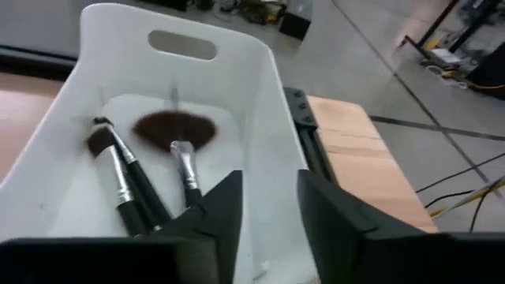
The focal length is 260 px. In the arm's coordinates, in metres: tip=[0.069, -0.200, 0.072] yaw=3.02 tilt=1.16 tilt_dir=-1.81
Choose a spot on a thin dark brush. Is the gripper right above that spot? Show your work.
Thin dark brush: pixel (100, 140)
Going straight down, the gripper lands at: (234, 261)
Gap right in the image: about -0.108 m
Gap up in the image: about 0.068 m
Image right, in the arm's axes = (cos(yaw), sin(yaw)) = (cos(3.02), sin(3.02)) = (-0.993, 0.121)
Image up, in the arm's axes = (-sin(yaw), cos(yaw)) = (-0.121, -0.993)
Move = gap right * image right + gap up * image up = -0.108 * (-0.993, 0.121) + 0.068 * (-0.121, -0.993) = (0.099, -0.081) m
Goal = tip + move = (0.069, -0.200) + (0.099, -0.081) = (0.168, -0.281) m
Distance to move = sqrt(0.099^2 + (-0.081)^2) = 0.128 m
Lined up (within 0.02 m)? 0.128 >= 0.02, so no
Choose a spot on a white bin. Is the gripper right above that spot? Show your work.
White bin: pixel (55, 205)
Going straight down, the gripper lands at: (234, 261)
Gap right in the image: about -0.114 m
Gap up in the image: about 0.017 m
Image right, in the arm's axes = (cos(yaw), sin(yaw)) = (cos(3.02), sin(3.02)) = (-0.993, 0.121)
Image up, in the arm's axes = (-sin(yaw), cos(yaw)) = (-0.121, -0.993)
Move = gap right * image right + gap up * image up = -0.114 * (-0.993, 0.121) + 0.017 * (-0.121, -0.993) = (0.111, -0.031) m
Goal = tip + move = (0.069, -0.200) + (0.111, -0.031) = (0.180, -0.231) m
Distance to move = sqrt(0.111^2 + (-0.031)^2) = 0.115 m
Lined up (within 0.02 m)? 0.115 >= 0.02, so no
